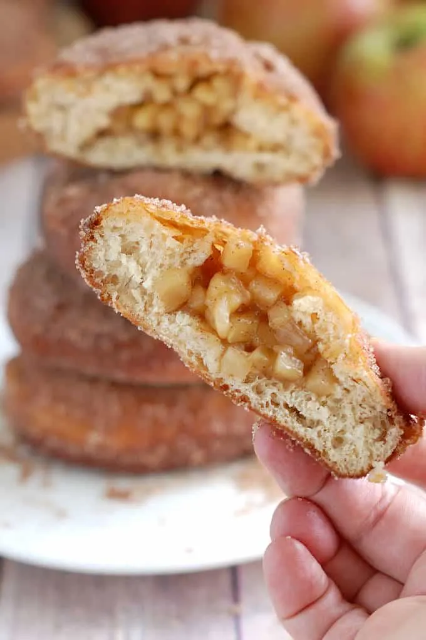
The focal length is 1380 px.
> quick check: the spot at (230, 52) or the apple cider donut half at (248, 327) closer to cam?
the apple cider donut half at (248, 327)
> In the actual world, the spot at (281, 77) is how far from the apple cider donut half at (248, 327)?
0.116 meters
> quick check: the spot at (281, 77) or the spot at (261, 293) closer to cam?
the spot at (261, 293)
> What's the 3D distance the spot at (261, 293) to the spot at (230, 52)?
0.113 meters
